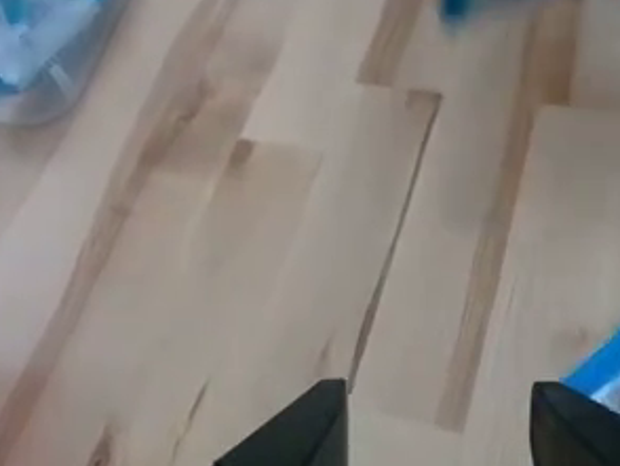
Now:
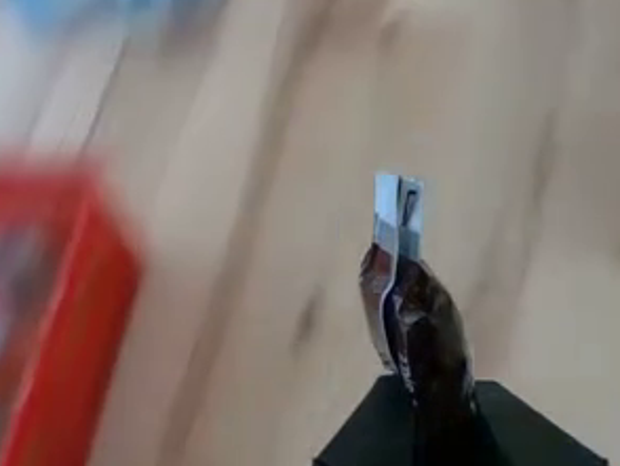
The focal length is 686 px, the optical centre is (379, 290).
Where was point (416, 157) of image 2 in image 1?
[243, 295]
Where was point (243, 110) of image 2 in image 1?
[75, 217]
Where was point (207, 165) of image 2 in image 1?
[25, 272]
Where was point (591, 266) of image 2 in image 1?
[406, 426]
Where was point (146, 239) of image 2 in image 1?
out of view
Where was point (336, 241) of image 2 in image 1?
[147, 371]
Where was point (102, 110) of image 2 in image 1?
out of view
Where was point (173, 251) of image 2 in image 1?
out of view
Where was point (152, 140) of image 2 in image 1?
out of view
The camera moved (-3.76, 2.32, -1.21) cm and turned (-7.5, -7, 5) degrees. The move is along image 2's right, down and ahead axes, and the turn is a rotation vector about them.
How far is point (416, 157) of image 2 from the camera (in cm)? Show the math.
Match in image 1: (243, 295)
Lens distortion: small
Corrected for the turn = (243, 295) rotated by (7.5, 7, -5) degrees = (325, 214)
Parallax in x = 325 - 416 = -91 px
Pixels from centre = 325 - 379 = -54 px
Depth = (focal length × move right - pixels from centre × move ahead) / parallax = (686 × (-3.76) - (-54) × (-1.21)) / (-91) = (-2579.36 - 65.34) / (-91) = -2644.7 / (-91) = 29.1 cm
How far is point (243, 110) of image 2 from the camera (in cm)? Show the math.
Match in image 1: (75, 217)
Lens distortion: small
Corrected for the turn = (75, 217) rotated by (7.5, 7, -5) degrees = (157, 153)
Parallax in x = 157 - 243 = -86 px
Pixels from centre = 157 - 379 = -222 px
Depth = (focal length × move right - pixels from centre × move ahead) / parallax = (686 × (-3.76) - (-222) × (-1.21)) / (-86) = (-2579.36 - 268.62) / (-86) = -2847.98 / (-86) = 33.1 cm
